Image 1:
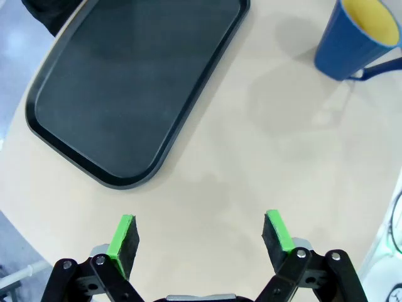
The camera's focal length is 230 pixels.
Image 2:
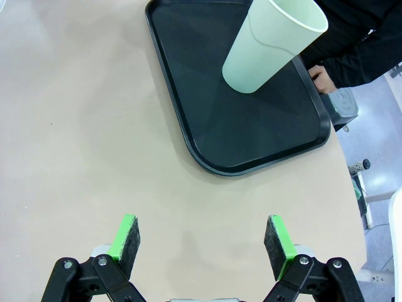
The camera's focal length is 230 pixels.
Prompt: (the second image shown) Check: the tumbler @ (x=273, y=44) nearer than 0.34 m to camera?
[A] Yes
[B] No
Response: [A] Yes

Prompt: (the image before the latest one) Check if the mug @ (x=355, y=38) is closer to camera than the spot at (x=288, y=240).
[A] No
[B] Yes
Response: [A] No

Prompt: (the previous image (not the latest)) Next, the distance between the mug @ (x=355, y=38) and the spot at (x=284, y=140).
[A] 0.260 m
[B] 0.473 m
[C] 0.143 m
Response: [C] 0.143 m

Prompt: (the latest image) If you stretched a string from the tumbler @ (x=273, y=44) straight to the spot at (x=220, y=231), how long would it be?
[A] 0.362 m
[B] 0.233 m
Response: [B] 0.233 m

